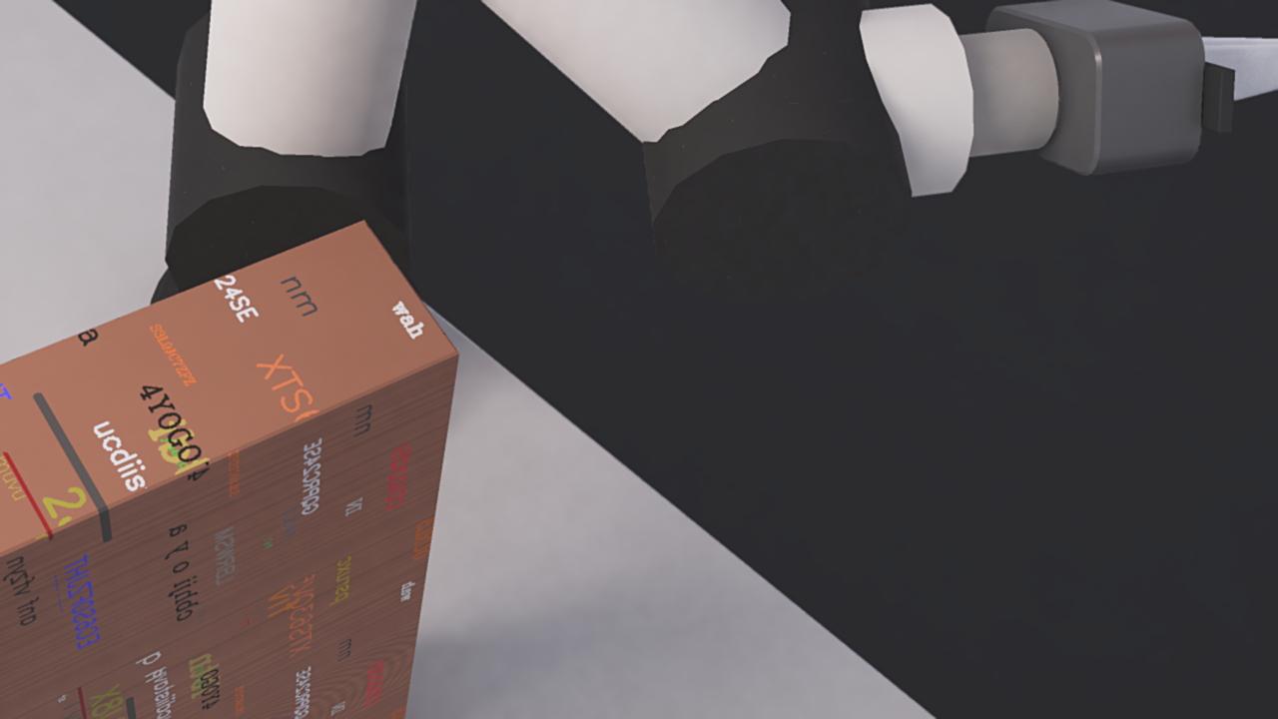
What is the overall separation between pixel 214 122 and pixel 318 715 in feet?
0.756

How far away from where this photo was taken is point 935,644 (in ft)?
6.223

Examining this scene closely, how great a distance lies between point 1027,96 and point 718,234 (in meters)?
0.135

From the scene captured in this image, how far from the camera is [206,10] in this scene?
2.235 m

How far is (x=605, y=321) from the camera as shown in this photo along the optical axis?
206.5cm

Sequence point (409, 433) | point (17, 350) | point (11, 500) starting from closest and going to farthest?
point (11, 500) < point (409, 433) < point (17, 350)

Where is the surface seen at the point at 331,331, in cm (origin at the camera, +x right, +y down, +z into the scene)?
(-8.8, -0.8, 52.8)

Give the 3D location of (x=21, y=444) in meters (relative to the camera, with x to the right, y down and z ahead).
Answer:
(-0.164, 0.023, 0.491)

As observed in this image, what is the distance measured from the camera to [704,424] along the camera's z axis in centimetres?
200.7

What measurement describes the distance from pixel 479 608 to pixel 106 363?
33.8cm

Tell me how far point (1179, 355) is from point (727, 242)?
1.613 metres

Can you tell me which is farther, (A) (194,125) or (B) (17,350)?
(B) (17,350)

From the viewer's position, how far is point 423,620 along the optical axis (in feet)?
2.662

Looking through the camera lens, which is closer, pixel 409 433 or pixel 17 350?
pixel 409 433

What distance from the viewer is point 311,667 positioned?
2.109ft

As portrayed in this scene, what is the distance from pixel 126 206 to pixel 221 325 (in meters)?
0.419

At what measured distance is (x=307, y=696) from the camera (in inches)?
26.01

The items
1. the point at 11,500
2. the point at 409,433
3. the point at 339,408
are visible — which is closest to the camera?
the point at 11,500

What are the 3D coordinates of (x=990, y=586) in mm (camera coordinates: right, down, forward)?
(372, 240, 1948)

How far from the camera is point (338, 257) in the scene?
21.40 inches

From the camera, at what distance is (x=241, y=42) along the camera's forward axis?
0.669 m

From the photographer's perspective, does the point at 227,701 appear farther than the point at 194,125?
No

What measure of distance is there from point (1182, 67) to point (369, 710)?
1.290 feet
